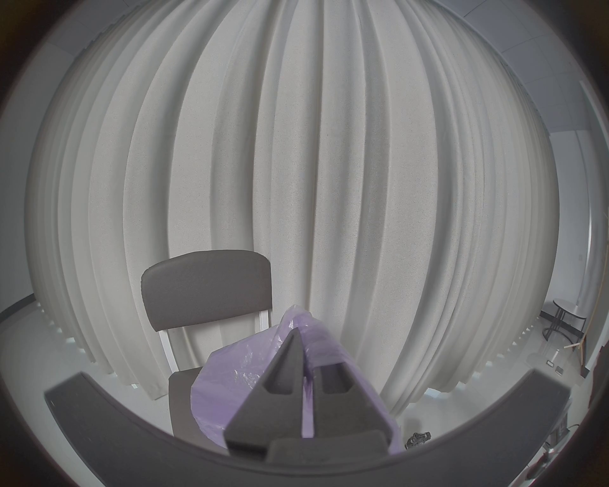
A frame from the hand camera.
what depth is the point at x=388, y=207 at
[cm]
Approx. 42.3 centimeters.
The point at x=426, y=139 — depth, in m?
Approx. 0.317 meters.
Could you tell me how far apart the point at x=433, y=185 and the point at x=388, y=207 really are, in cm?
Approx. 13.5 centimeters.
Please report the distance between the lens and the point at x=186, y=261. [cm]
Approx. 38.2 centimeters.
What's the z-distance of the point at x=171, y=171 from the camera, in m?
Approx. 0.382 meters.
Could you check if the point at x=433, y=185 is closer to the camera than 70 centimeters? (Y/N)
Y.
